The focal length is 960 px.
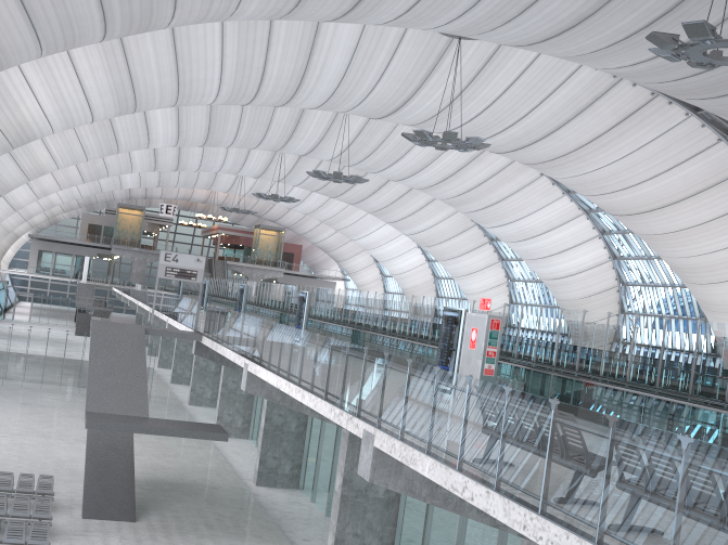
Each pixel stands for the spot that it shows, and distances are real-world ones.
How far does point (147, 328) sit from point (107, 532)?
8.09 m

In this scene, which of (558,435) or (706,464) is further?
(558,435)

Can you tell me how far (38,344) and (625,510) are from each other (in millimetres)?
46125

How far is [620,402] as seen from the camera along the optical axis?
53.3ft

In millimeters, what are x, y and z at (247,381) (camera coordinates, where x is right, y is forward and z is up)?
(-2800, 23024, -2642)

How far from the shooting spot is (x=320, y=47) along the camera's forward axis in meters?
44.2

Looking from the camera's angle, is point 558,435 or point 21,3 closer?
point 558,435

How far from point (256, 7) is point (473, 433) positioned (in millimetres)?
23441

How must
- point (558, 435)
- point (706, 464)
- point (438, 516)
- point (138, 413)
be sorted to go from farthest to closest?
point (138, 413) → point (438, 516) → point (558, 435) → point (706, 464)

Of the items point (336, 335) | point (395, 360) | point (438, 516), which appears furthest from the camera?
point (336, 335)

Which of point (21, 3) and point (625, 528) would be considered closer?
point (625, 528)

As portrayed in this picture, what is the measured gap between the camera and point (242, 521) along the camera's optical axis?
2741 centimetres

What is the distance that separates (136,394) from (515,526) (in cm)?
1894

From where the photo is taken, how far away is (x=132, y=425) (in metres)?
23.8

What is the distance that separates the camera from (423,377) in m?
12.0

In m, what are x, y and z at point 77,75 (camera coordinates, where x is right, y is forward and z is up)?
(-12.67, 42.22, 8.73)

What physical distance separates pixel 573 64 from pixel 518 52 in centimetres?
275

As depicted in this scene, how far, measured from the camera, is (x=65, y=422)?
40375 millimetres

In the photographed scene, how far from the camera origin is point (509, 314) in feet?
79.2

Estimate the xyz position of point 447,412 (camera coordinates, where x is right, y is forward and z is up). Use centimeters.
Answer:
(96, 1110, -161)

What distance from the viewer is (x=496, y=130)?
169 feet

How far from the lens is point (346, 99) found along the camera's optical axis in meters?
49.4

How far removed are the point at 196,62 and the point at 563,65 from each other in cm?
1707
